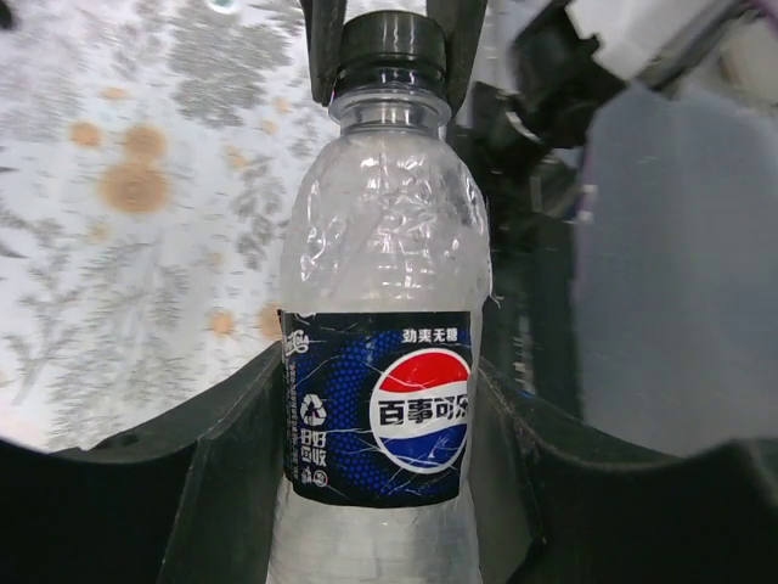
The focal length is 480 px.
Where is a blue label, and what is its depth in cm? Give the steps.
Location: (377, 382)
Edge pixels: (376, 314), (376, 506)
Size in the image = 506 - 314 = 192 px
True size ~ 3.9 cm
Depth = focal length * true size / size in the image = 480 * 3.9 / 192 = 9.8 cm
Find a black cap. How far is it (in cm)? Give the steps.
Location: (384, 35)
Edge pixels: (342, 40), (444, 42)
Size in the image = sqrt((444 - 342)**2 + (42 - 40)**2) = 102 px
True size ~ 2.5 cm
Depth = focal length * true size / size in the image = 480 * 2.5 / 102 = 11.8 cm
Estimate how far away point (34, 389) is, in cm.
26.8
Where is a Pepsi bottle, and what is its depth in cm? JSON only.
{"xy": [387, 268], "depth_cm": 9.9}
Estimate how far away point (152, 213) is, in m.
0.334
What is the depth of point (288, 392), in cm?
10.8
